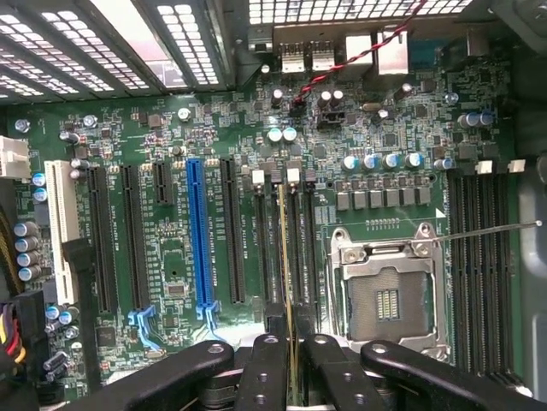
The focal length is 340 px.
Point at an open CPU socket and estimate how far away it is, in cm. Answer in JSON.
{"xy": [389, 295], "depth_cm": 21.7}
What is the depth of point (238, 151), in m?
0.21
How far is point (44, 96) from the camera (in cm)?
19.7
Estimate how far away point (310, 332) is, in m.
0.12
